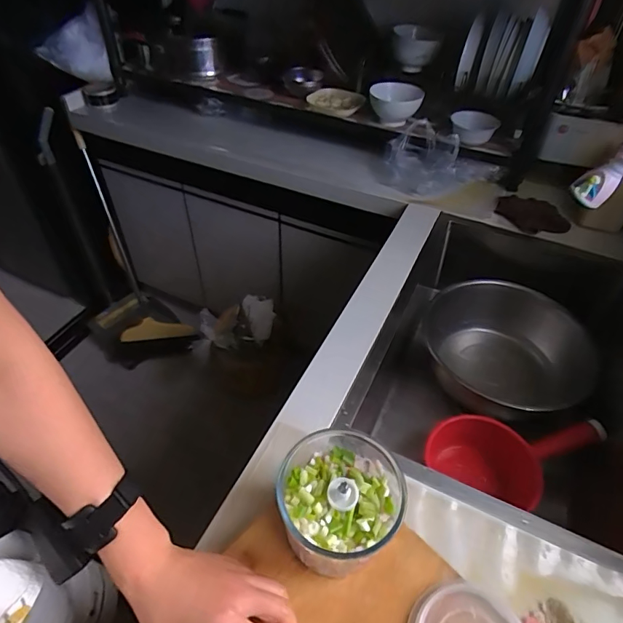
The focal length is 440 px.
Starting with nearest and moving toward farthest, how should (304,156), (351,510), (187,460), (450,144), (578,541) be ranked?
(351,510), (578,541), (450,144), (304,156), (187,460)

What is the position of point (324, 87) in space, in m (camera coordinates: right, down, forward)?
(0.033, -0.582, 1.138)

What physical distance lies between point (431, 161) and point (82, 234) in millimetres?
1164

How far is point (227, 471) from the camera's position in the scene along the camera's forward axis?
1562mm

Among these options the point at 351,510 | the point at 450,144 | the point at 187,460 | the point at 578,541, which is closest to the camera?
the point at 351,510

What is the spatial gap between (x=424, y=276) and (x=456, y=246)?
4.31 inches

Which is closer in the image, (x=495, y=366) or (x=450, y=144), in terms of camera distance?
(x=495, y=366)

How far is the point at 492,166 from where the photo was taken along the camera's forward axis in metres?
1.027

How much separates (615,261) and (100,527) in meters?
0.954

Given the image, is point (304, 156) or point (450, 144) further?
point (304, 156)

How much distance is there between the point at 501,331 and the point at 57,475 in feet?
2.846

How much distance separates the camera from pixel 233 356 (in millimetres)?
1340

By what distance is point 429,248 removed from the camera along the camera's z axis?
1036 mm

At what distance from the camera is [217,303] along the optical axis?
1.692m

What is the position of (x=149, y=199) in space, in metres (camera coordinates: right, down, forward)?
(-0.538, -0.374, 1.465)

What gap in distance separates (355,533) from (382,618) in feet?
0.319

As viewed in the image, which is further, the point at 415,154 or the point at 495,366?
the point at 415,154

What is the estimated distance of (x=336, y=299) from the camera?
1.399 metres

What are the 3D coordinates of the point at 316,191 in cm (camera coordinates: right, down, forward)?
(1.2, -29.5, 108.2)

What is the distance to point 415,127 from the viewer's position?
3.419ft

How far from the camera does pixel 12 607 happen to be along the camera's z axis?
1.185ft

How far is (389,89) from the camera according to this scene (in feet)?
3.495

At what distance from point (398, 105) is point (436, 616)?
0.967 m
